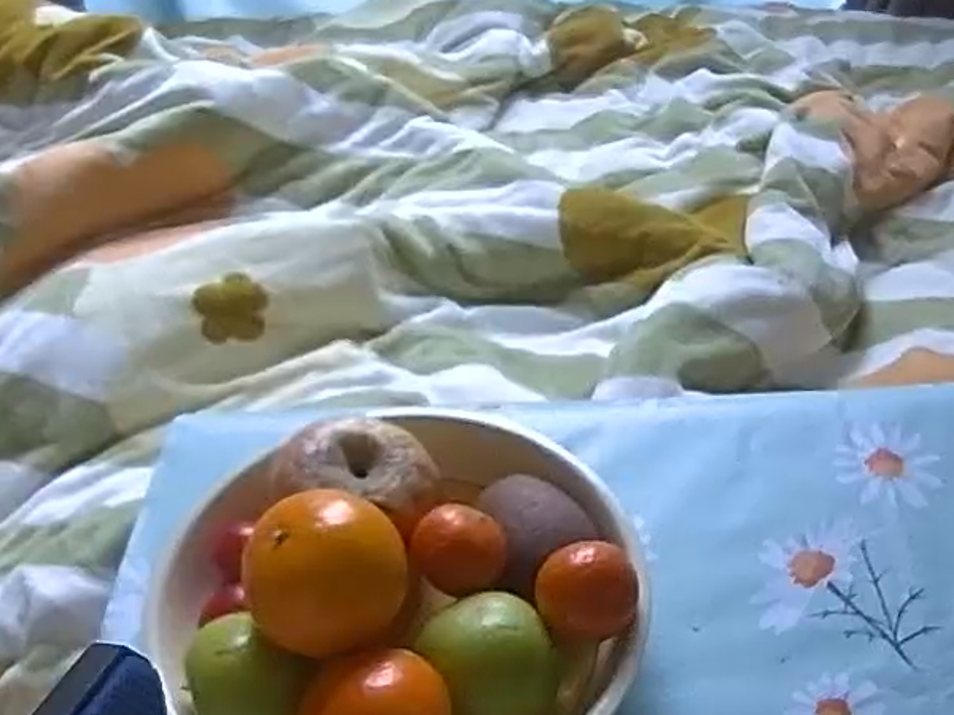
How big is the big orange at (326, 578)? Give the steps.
True size ~ 5.7 cm
Opposite edges: (306, 491), (344, 655)
Size in the image = sqrt((344 - 306)**2 + (655 - 491)**2) = 168 px
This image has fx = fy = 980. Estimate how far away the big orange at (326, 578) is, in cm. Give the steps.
Distance = focal length * true size / size in the image = 980 * 5.7 / 168 = 33.2 cm
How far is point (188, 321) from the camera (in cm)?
78.8
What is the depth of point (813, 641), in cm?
38.6
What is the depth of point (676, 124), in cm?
109.1
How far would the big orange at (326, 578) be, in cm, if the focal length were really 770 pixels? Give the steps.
Distance = focal length * true size / size in the image = 770 * 5.7 / 168 = 26.1 cm
